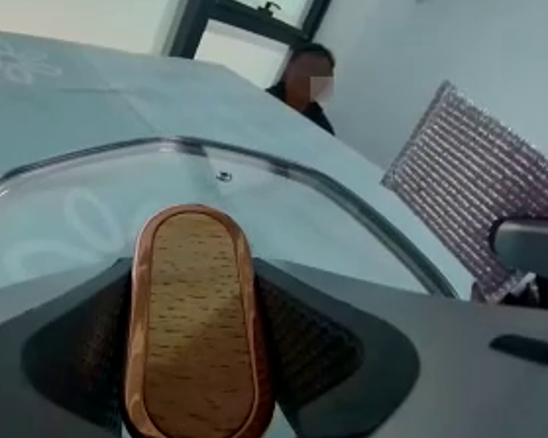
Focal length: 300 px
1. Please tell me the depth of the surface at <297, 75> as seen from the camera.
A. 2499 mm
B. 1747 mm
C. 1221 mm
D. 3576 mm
C
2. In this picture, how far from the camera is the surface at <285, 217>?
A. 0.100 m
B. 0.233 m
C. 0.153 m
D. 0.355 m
D
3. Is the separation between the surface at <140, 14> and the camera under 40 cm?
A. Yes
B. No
B
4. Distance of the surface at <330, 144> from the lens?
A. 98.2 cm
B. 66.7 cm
B
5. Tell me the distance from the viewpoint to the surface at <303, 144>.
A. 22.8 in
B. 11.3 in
A
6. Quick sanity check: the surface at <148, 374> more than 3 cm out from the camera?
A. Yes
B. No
A
